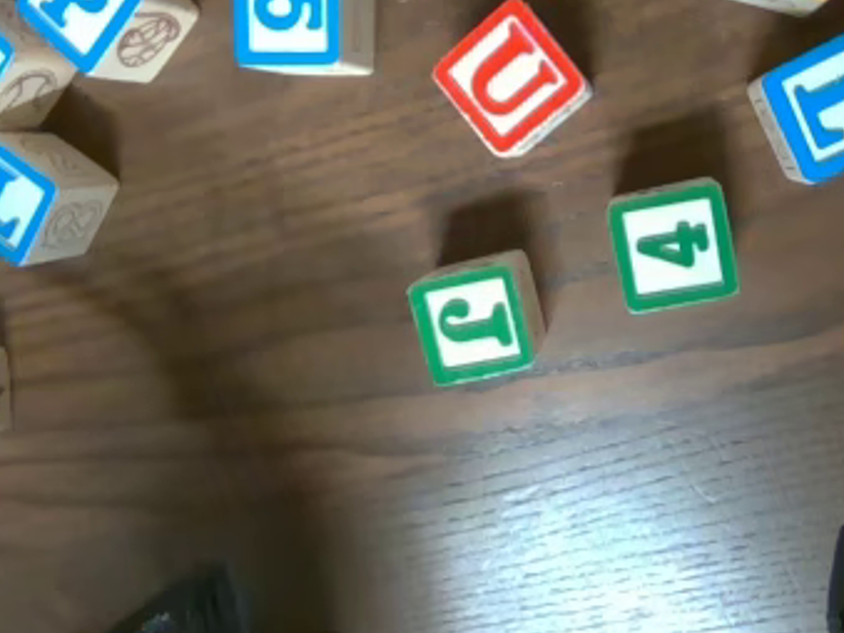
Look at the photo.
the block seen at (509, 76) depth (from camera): 0.210 m
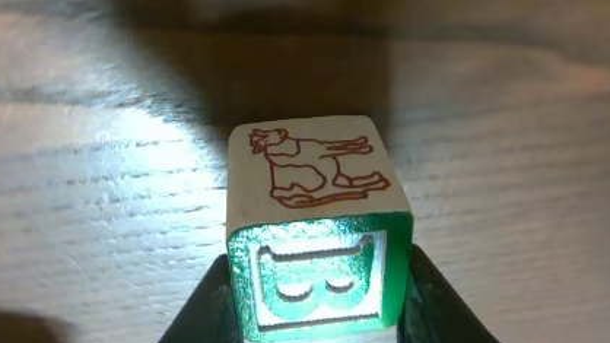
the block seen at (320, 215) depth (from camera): 0.077 m
